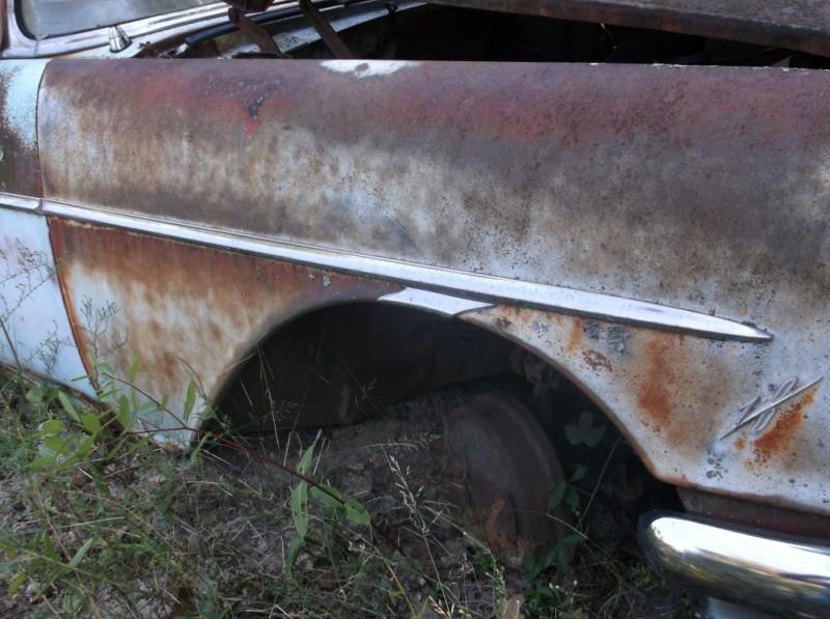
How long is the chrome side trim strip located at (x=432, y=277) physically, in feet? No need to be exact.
Around 4 feet
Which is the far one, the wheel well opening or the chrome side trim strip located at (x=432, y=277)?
The wheel well opening
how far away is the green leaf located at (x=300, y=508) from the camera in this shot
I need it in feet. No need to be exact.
Around 7 feet
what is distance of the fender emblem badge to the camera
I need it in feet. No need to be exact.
Around 6 feet
